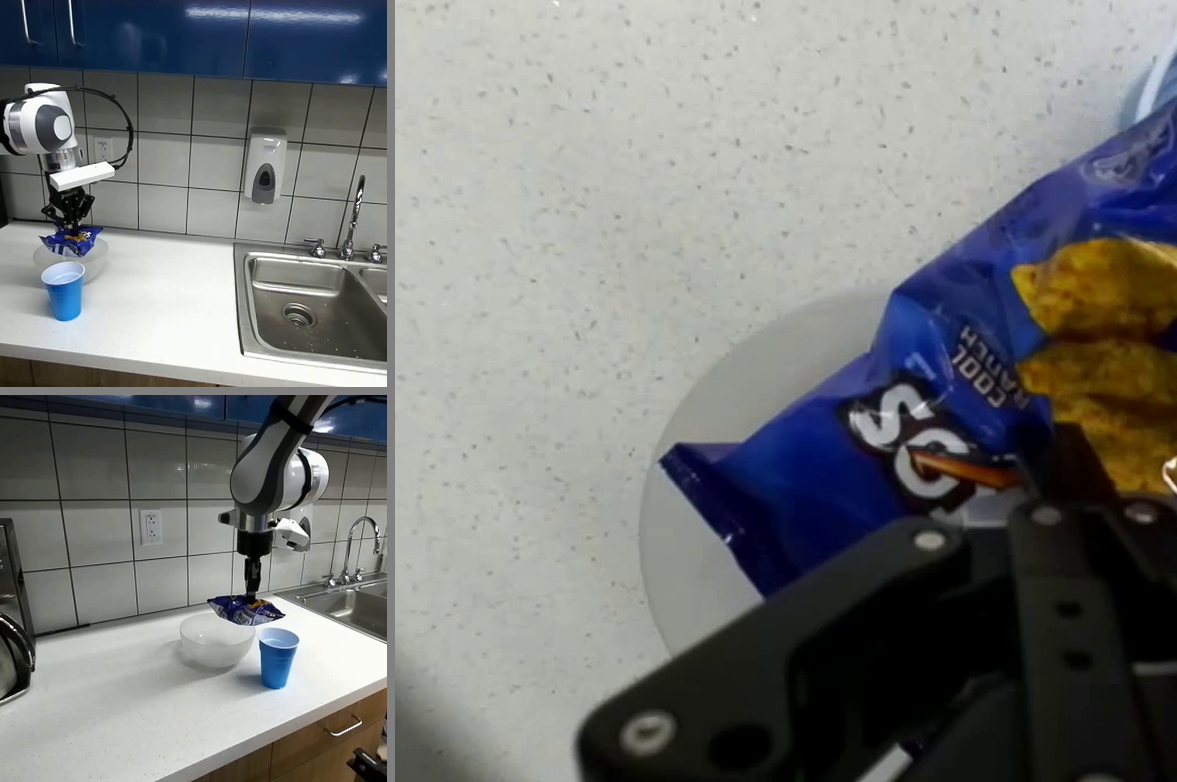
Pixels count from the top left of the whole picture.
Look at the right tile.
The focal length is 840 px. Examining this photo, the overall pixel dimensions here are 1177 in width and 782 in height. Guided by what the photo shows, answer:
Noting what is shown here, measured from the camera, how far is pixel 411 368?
399 mm

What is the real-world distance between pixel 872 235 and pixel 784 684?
0.860 ft

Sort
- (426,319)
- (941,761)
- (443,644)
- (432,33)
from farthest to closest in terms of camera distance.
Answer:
(443,644) → (426,319) → (432,33) → (941,761)

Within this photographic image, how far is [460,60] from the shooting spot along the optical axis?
0.346 metres

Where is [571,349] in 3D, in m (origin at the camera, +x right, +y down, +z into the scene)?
(-0.091, -0.018, 0.378)

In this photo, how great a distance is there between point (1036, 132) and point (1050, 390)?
0.603 feet

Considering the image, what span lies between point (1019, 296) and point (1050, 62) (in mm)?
181

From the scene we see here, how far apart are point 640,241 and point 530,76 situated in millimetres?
74

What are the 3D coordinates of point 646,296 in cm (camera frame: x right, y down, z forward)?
(-5.8, -3.9, 36.2)

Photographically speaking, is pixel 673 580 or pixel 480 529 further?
pixel 480 529

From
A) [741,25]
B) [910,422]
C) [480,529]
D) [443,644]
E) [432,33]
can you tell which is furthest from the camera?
[443,644]

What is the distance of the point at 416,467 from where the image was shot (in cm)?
41.6

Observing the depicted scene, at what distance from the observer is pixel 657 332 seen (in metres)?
0.367

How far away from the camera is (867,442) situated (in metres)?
0.168

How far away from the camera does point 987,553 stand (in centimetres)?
11.8

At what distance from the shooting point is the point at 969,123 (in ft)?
1.016

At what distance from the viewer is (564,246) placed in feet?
1.190

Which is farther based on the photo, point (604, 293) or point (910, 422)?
point (604, 293)

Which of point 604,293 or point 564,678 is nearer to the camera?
point 604,293

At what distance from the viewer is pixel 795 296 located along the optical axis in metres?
0.348

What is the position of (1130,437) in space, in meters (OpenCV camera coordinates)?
(0.065, 0.009, 0.153)

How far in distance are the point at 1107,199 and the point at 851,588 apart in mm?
90

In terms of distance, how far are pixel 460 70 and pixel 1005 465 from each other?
289mm
